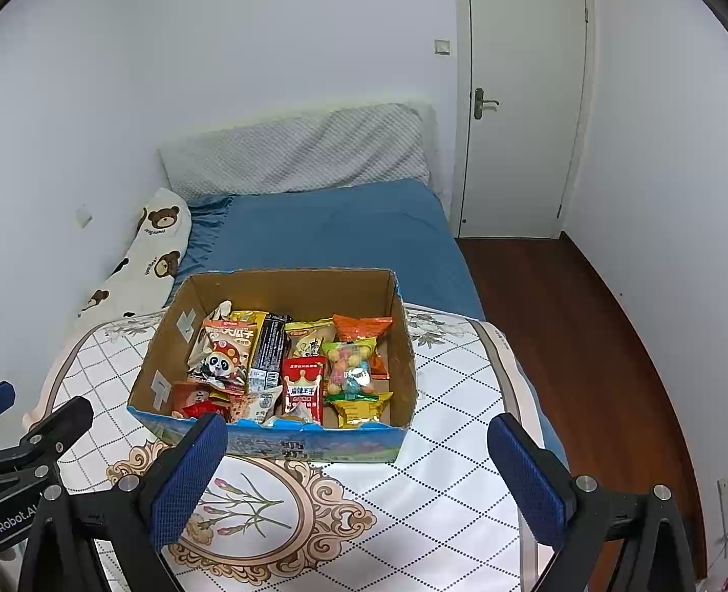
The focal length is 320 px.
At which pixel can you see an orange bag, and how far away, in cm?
(362, 327), 43.9 cm

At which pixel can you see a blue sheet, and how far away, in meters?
(332, 223), 1.342 meters

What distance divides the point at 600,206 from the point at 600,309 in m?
0.64

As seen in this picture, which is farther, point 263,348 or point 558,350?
point 558,350

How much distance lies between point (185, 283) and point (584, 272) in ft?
7.24

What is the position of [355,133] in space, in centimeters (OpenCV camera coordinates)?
(-3.8, -83.4, 146.6)

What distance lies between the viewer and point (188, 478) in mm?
65

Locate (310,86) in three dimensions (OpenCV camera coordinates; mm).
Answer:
(-258, -1062, 1325)

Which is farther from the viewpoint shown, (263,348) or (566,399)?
(566,399)

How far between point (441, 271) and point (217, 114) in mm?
1391

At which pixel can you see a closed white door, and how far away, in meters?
[522, 105], 1.385 meters

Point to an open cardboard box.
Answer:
[163,345]

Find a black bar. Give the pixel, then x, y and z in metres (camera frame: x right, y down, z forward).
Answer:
[268,353], at (-0.137, 0.080, 0.431)

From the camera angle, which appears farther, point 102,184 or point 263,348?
point 102,184

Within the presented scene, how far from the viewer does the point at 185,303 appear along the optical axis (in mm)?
441

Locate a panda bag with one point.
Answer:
(220, 358)

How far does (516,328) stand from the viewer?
1448 millimetres

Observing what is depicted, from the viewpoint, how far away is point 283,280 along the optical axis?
464mm

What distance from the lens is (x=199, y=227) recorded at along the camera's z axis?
1.41 metres

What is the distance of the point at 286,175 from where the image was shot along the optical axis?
157.0 centimetres

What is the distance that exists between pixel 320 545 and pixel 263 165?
1660mm

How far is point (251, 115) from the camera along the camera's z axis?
1.39 meters

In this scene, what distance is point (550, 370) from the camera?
1.25m
